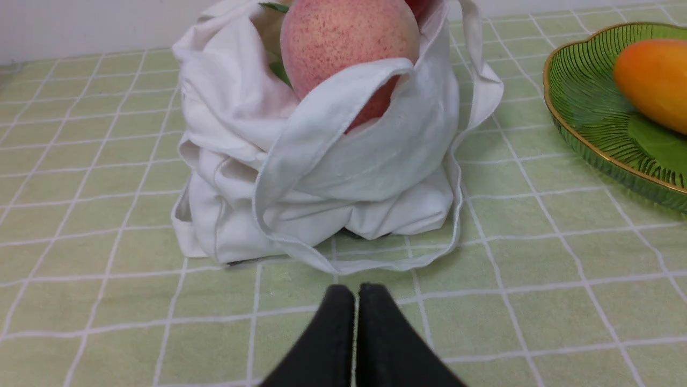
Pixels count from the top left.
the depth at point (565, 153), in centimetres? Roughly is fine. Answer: 37 cm.
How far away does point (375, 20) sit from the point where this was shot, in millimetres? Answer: 233 mm.
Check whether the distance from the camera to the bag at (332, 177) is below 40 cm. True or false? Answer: True.
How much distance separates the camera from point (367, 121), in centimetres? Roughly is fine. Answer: 23 cm.
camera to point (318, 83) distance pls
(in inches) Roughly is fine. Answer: 9 in.
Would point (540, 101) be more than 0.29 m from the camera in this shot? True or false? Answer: True.
